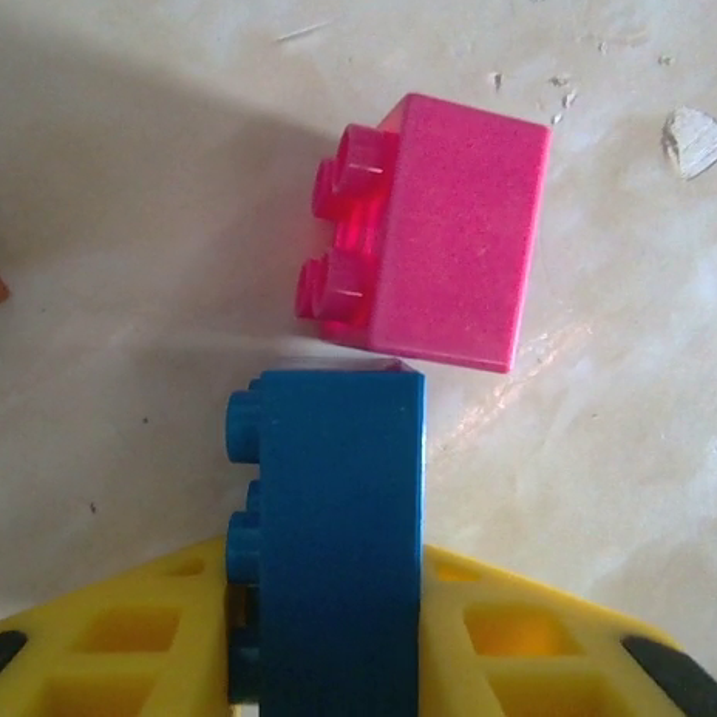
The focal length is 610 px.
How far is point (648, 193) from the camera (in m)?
0.113
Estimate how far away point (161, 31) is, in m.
0.096
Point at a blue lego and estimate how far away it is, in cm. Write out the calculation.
Position in the image: (325, 535)
Opposite edges: (227, 538), (421, 538)
Span in pixels = 421 - 227 = 194 px
Actual span: about 2.4 cm
Depth = focal length * actual span / span in pixels = 610 * 2.4 / 194 = 7.5 cm
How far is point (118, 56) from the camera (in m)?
0.095
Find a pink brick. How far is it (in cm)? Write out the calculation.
Position in the image: (428, 195)
Opposite edges: (400, 354), (442, 101)
Span in pixels = sqrt((442 - 400)^2 + (354 - 101)^2) = 256 px
Actual span: about 3.1 cm
Depth = focal length * actual span / span in pixels = 610 * 3.1 / 256 = 7.4 cm
